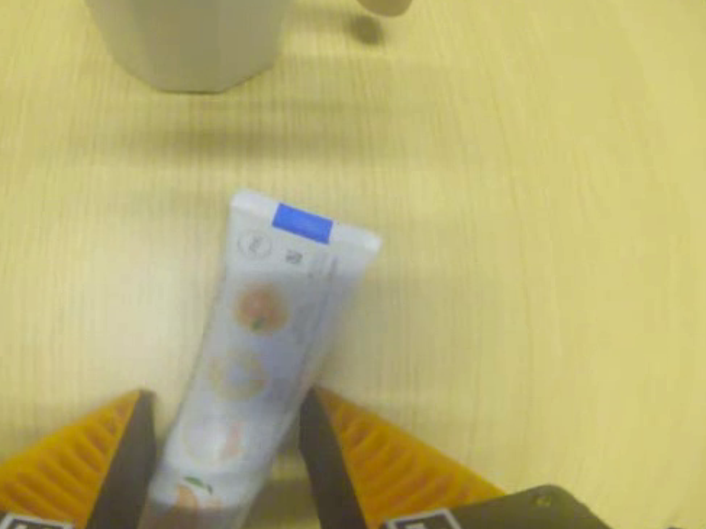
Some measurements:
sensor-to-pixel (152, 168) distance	14.6 cm
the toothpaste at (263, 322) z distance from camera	13.3 cm
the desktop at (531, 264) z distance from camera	17.6 cm
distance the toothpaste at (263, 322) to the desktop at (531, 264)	10.8 cm
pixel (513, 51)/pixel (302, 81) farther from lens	pixel (513, 51)
